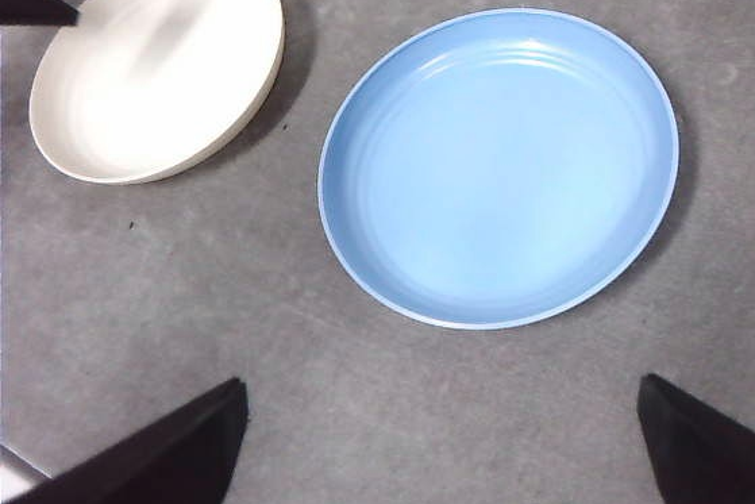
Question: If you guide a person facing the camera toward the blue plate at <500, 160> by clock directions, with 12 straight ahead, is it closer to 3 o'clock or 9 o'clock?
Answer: 9 o'clock

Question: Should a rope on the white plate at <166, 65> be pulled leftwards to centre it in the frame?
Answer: no

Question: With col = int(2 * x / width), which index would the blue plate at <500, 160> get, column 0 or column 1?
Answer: column 1

